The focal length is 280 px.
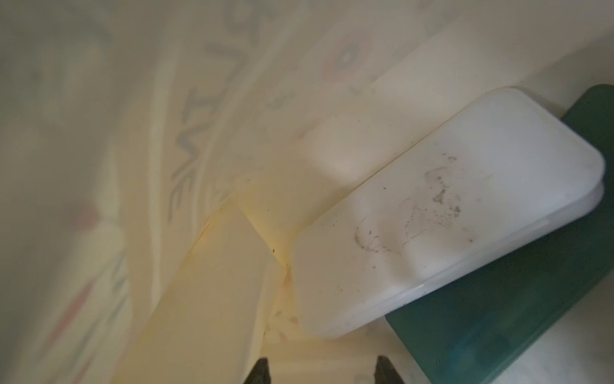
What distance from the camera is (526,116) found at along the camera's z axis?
0.146 m

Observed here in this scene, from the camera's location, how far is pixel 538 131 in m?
0.142

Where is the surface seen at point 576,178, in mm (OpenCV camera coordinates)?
(130, -6, 129)

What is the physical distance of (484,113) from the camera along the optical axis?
157mm

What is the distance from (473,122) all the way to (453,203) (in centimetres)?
4.5

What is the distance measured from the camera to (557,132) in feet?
0.452

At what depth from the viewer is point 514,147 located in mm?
145

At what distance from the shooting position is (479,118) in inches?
6.20

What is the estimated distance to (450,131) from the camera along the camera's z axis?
0.165 meters

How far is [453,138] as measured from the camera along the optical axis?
16.3 cm

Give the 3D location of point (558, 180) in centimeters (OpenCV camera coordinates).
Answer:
(12.4, -0.5, 13.2)

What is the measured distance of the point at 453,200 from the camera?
0.158 m

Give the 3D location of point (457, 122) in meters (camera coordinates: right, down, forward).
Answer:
(0.090, -0.038, 0.164)
